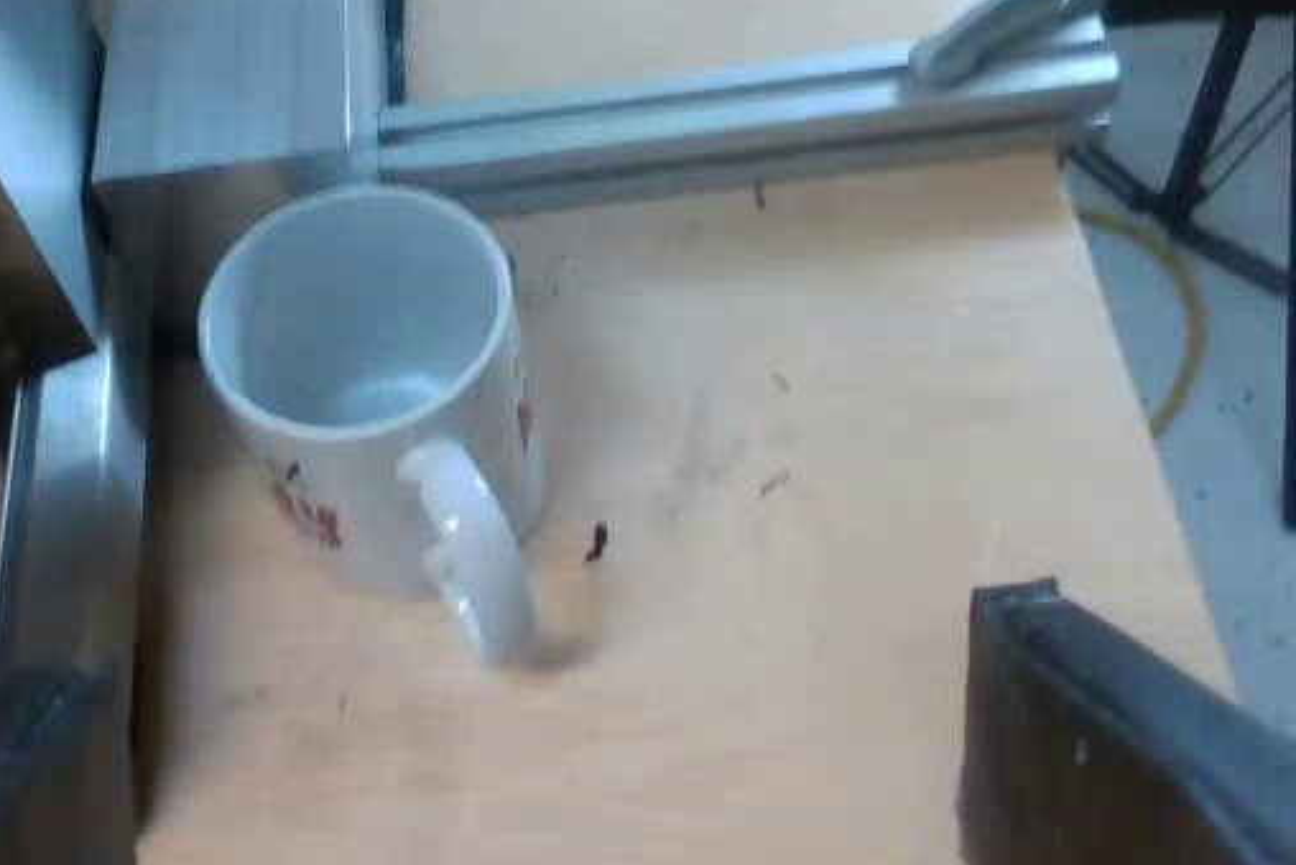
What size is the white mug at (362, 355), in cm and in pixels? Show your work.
Real span ≈ 11.6 cm
Endpoints: (333, 192), (407, 596)
Span in pixels = √((407 − 333)² + (596 − 192)²) = 411 px
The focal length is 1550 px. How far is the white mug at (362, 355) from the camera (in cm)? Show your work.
Distance from the camera = focal length × real span ÷ span in pixels = 1550 × 11.6 ÷ 411 = 43.7 cm
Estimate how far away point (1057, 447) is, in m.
0.453
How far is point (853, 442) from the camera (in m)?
0.462
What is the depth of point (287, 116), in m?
0.457
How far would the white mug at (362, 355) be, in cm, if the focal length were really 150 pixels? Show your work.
Distance from the camera = focal length × real span ÷ span in pixels = 150 × 11.6 ÷ 411 = 4.2 cm
